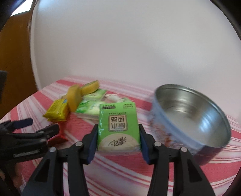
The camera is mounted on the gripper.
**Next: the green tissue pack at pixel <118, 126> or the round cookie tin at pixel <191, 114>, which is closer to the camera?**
green tissue pack

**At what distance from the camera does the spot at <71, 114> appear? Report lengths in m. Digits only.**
0.263

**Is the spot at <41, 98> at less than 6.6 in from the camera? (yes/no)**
No.

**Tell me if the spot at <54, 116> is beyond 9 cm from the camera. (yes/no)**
Yes.

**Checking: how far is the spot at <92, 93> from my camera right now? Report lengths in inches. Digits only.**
11.5

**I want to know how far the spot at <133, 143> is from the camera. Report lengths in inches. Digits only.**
3.7

